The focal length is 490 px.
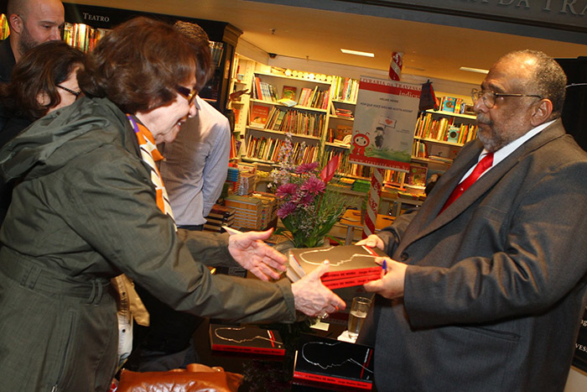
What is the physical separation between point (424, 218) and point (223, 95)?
14.9 feet

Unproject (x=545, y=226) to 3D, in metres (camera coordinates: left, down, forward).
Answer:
(-0.74, 0.09, 1.45)

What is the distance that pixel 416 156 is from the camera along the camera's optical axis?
8.63 metres

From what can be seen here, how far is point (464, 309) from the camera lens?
1.52m

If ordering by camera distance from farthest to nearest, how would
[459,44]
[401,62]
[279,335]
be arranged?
[401,62] > [459,44] > [279,335]

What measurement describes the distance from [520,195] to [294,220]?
4.02ft

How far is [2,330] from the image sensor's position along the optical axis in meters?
1.28

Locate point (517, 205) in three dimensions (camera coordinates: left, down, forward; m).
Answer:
(-0.71, 0.03, 1.56)

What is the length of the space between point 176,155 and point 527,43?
3215 mm

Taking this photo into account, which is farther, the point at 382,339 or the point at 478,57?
the point at 478,57

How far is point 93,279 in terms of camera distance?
1367 mm

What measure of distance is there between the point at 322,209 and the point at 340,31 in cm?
315

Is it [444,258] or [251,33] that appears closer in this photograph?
[444,258]

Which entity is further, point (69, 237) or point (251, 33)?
point (251, 33)

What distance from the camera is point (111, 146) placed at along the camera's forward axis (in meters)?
1.24

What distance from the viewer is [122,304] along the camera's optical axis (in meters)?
1.69

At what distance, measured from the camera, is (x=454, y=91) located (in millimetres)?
8492

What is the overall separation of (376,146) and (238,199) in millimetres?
1615

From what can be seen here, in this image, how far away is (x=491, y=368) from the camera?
1.57 m

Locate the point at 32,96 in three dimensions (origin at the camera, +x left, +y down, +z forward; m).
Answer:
(1.14, -0.44, 2.16)

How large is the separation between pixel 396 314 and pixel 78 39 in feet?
18.7

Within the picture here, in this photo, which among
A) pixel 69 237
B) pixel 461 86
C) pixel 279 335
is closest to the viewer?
pixel 69 237

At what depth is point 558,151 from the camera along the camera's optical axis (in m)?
1.56
